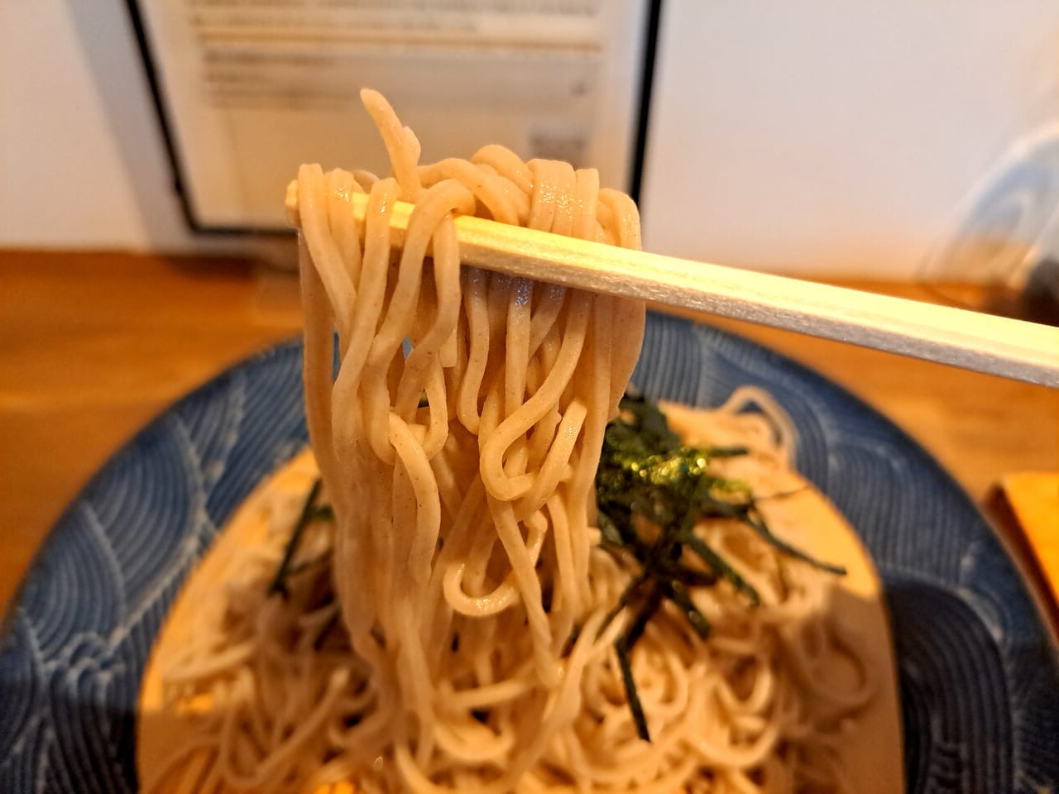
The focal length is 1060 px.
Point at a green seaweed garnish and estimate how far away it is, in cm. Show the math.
Position in the image: (673, 518)
Edge pixels: (647, 740), (654, 404)
Size in pixels = √((654 − 647)² + (740 − 404)²) = 336 px
True size ≈ 5.8 cm
Depth = focal length × true size / size in pixels = 1060 × 5.8 / 336 = 18.3 cm
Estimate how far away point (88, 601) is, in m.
0.195
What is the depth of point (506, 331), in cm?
14.1
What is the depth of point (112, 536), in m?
0.205
